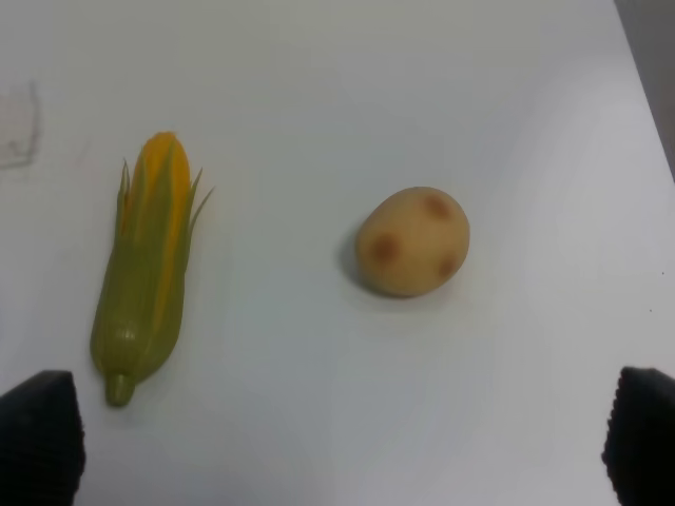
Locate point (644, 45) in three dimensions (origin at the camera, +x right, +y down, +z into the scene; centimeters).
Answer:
(27.1, -18.6, 56.4)

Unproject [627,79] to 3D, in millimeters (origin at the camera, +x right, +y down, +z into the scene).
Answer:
(244, -149, 539)

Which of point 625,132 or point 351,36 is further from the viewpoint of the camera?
point 351,36

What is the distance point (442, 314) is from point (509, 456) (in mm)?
96

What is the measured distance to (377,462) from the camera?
358 millimetres

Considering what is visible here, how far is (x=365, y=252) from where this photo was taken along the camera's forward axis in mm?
393

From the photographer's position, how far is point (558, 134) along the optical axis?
19.79 inches

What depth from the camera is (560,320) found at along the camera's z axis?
409mm

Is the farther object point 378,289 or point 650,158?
point 650,158

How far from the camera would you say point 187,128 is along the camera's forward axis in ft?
1.657

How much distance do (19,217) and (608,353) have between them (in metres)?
0.406

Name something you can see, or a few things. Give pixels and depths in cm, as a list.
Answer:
- corn cob [143,269]: 37.9 cm

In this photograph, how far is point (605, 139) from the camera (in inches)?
19.68

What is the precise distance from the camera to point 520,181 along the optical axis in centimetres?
47.5

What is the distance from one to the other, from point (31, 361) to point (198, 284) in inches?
4.33

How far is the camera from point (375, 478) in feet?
1.159

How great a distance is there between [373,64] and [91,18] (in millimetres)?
260

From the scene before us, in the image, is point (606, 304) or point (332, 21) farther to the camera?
point (332, 21)
